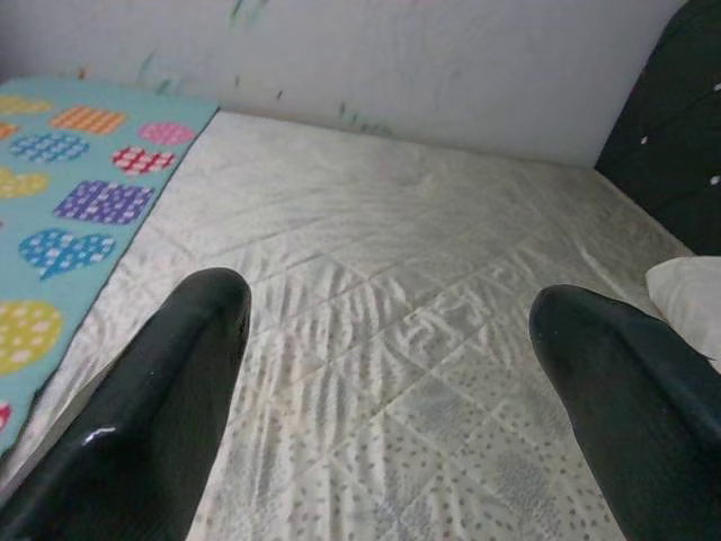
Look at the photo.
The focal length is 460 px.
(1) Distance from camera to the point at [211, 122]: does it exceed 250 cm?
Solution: No.
